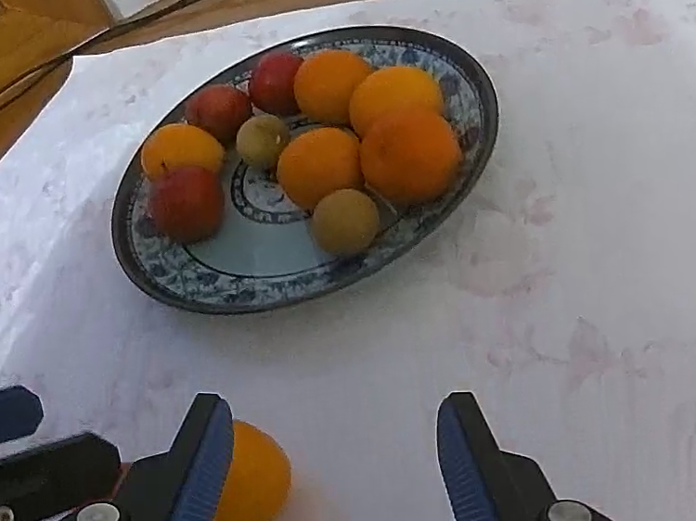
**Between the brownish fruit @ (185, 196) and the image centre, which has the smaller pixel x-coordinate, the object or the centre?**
the object

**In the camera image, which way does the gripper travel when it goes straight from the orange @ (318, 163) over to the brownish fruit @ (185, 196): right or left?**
left

